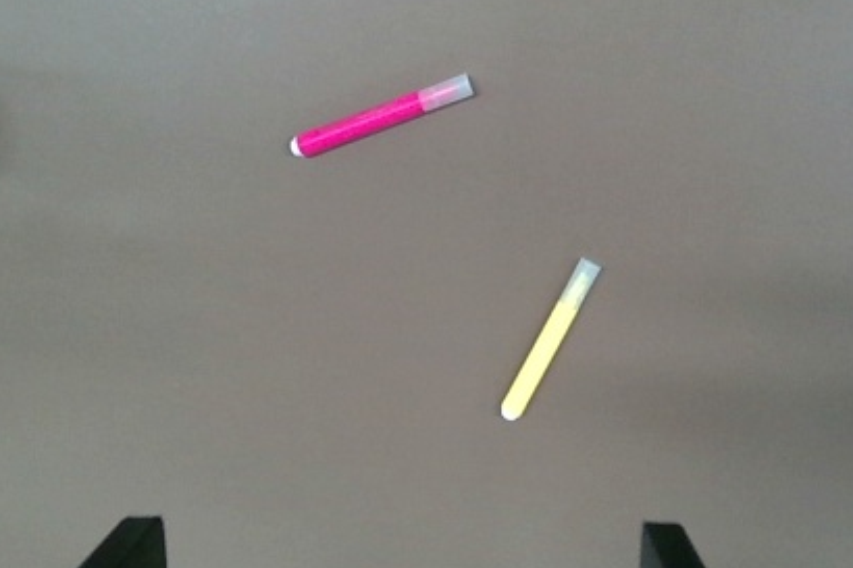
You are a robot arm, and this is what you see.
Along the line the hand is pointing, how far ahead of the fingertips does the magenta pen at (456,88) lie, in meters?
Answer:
0.409 meters
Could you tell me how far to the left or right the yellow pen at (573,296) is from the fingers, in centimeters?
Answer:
right: 9.2 centimeters
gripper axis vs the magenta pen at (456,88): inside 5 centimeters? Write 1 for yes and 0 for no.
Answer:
0
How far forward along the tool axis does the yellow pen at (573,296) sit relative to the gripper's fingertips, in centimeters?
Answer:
41.4 centimeters
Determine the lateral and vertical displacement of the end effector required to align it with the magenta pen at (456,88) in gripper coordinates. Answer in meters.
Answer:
right: 0.009 meters / up: 0.122 meters
